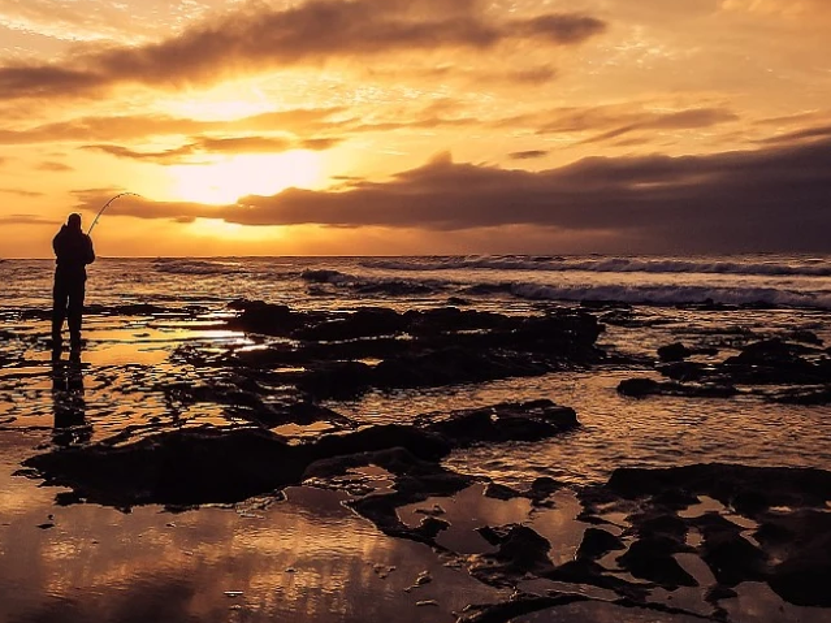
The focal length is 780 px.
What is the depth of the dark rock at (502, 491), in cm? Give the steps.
Endpoints: (485, 487), (520, 496)
Real span ≈ 32.4 cm
Apparent span = √((520 - 485)² + (496 - 487)²) = 36 px
Distance = focal length × real span / apparent span = 780 × 32.4 / 36 = 702.0 cm
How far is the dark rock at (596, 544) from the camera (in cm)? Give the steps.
Endpoints: (578, 547), (624, 547)
Real span ≈ 33.2 cm
Apparent span = 624 - 578 = 46 px
Distance = focal length × real span / apparent span = 780 × 33.2 / 46 = 563.0 cm
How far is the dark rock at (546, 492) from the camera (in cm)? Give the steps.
Endpoints: (529, 488), (561, 488)
Real span ≈ 29.2 cm
Apparent span = 561 - 529 = 32 px
Distance = focal length × real span / apparent span = 780 × 29.2 / 32 = 711.8 cm
